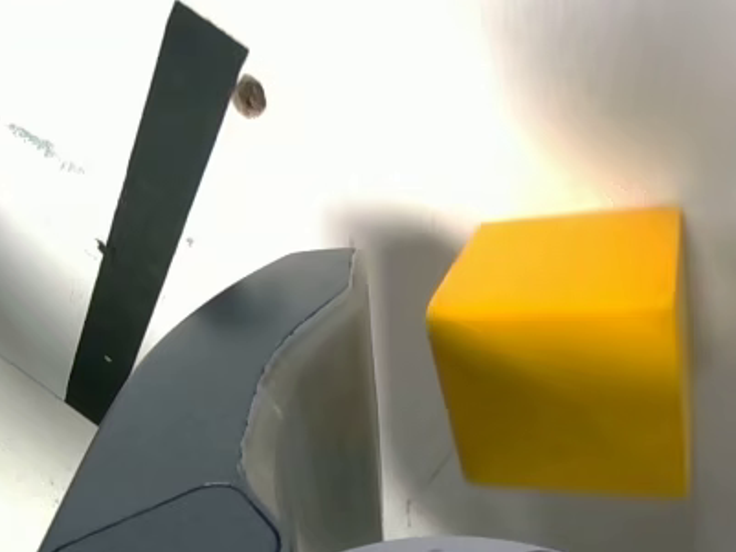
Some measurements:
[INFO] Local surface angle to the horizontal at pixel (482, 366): 2°
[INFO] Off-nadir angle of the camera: 36°
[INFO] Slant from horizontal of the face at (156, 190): 0°
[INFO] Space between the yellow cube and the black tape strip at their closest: 6 cm
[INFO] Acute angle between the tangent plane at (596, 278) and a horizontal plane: 90°
